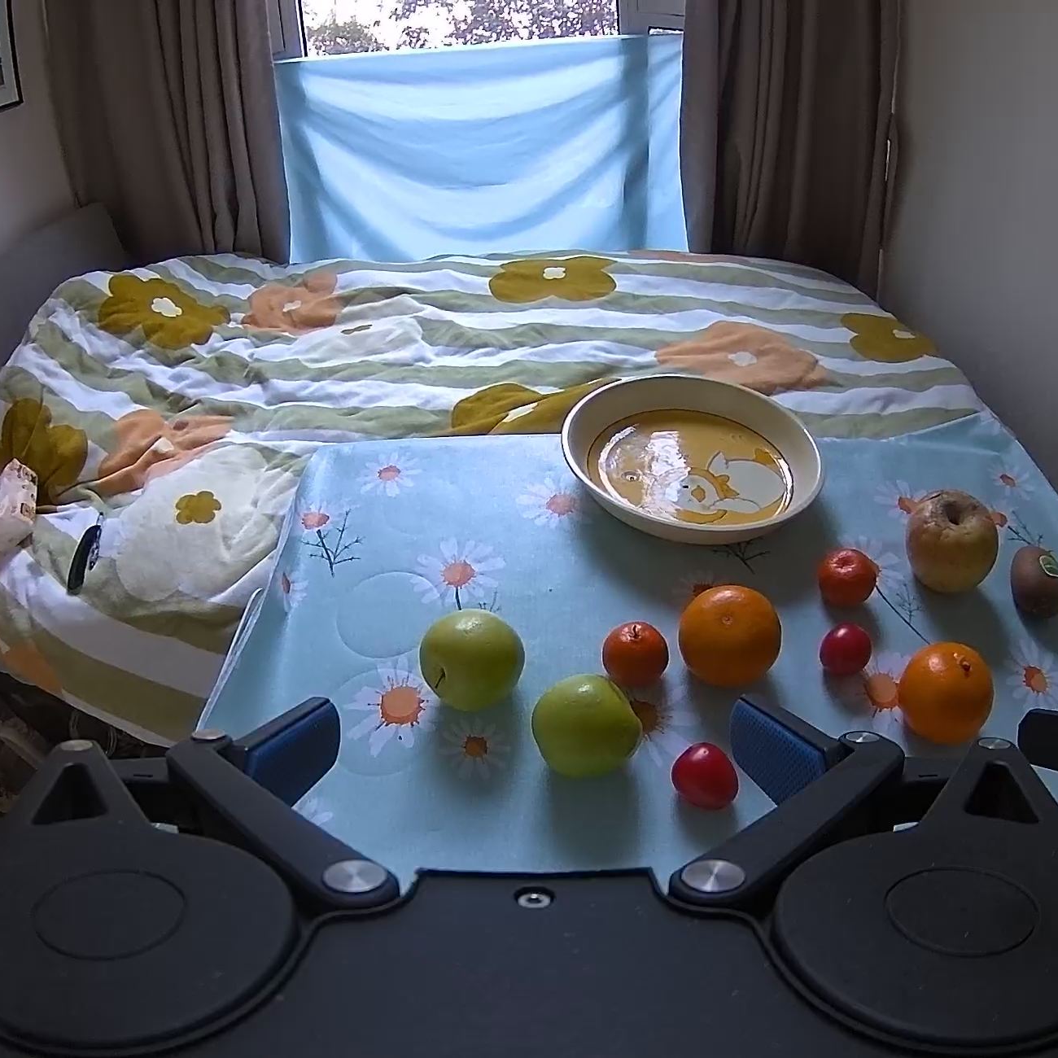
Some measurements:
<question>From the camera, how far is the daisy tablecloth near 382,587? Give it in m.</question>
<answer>Approx. 0.403 m.</answer>
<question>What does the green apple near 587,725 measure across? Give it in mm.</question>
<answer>Approx. 50 mm.</answer>
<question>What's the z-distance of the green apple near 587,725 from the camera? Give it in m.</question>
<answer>Approx. 0.278 m.</answer>
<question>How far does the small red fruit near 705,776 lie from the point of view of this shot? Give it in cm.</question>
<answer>Approx. 27.6 cm.</answer>
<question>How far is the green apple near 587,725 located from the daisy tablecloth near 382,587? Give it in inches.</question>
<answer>Approx. 7.4 in.</answer>
